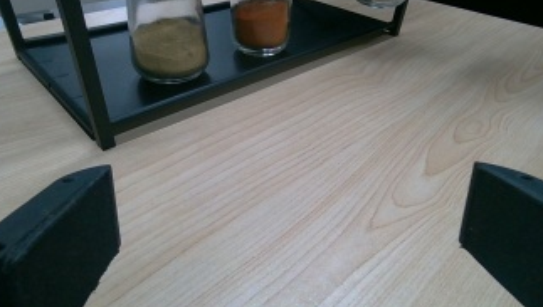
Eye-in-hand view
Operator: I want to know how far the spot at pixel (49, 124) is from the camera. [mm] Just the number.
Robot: 267
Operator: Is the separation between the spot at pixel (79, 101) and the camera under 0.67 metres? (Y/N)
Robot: Y
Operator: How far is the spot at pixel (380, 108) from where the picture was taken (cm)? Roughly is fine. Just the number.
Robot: 33
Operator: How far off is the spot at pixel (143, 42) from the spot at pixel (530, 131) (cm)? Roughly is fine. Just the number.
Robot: 32
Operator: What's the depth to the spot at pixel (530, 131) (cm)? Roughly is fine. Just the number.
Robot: 31
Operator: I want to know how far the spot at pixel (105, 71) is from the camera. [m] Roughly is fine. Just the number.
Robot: 0.33
